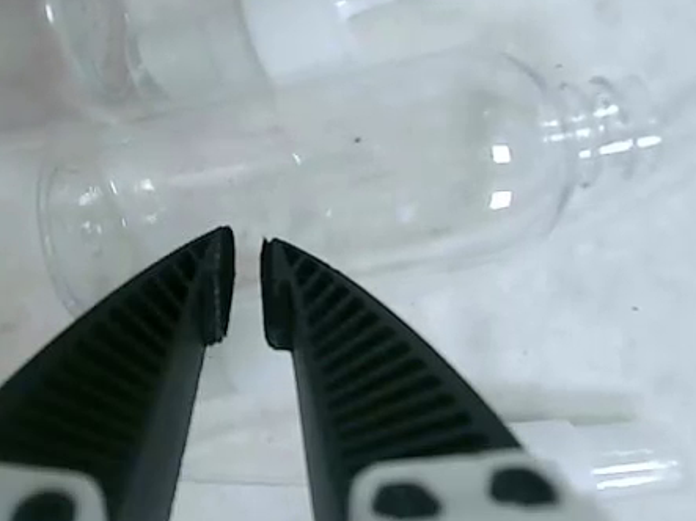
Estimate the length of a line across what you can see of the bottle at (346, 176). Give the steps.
Actual size ~ 13.8 cm
Opposite edges: (42, 231), (653, 122)
Size in pixels = sqrt((653 - 42)**2 + (231 - 122)**2) = 621 px
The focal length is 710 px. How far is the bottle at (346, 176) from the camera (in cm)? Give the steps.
Depth = focal length * actual size / size in pixels = 710 * 13.8 / 621 = 15.8 cm
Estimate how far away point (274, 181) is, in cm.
15.9
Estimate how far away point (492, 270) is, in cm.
16.6
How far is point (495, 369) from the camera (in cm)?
17.7
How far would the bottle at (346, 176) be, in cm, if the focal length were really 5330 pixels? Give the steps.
Depth = focal length * actual size / size in pixels = 5330 * 13.8 / 621 = 118.4 cm
